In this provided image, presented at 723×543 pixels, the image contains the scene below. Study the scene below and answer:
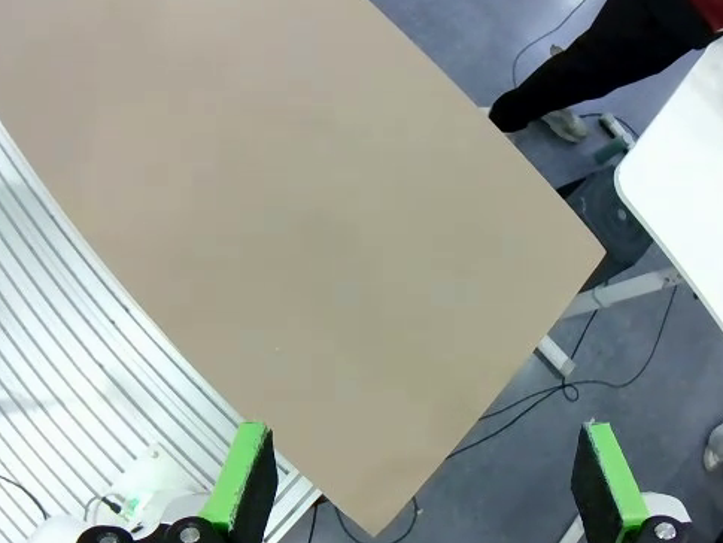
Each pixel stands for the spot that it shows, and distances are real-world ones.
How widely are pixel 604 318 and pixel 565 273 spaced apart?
1201 mm

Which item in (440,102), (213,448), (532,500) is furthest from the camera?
(532,500)

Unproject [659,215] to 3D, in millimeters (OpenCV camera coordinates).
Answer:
(567, -112, 920)

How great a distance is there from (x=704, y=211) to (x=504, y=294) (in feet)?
1.810

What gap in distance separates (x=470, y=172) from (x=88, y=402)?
69.5 cm

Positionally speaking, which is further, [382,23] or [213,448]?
[382,23]

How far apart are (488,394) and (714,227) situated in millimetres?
658

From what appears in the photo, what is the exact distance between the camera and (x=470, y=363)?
75.2 cm

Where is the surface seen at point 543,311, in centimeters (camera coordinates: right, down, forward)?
(28.1, 6.0, 80.1)

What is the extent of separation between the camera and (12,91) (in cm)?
67.7

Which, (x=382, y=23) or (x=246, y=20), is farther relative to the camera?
(x=382, y=23)

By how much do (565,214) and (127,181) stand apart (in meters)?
0.686

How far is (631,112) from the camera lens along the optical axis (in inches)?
85.19

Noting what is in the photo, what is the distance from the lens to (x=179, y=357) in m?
0.795

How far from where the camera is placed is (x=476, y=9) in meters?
2.068

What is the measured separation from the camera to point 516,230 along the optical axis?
82.3cm

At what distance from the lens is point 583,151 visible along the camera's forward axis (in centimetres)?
202.6

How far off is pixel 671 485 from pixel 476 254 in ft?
5.561

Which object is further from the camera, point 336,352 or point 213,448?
point 213,448

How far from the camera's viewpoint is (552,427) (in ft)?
5.650

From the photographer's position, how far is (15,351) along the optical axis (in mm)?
729

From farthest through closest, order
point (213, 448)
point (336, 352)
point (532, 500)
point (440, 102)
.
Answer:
point (532, 500), point (440, 102), point (213, 448), point (336, 352)

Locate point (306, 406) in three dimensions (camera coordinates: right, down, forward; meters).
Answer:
(-0.073, 0.175, 0.686)
